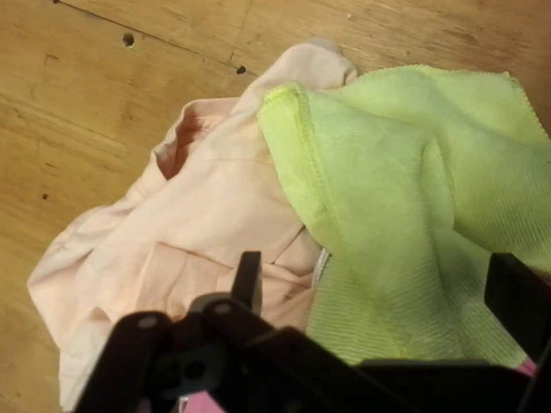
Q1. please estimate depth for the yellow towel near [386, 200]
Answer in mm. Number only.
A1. 172

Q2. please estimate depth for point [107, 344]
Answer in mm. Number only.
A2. 100

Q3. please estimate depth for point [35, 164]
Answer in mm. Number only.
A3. 335

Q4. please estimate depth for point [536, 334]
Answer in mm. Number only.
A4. 126

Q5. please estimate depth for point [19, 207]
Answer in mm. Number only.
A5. 341

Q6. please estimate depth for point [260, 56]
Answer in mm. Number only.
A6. 280

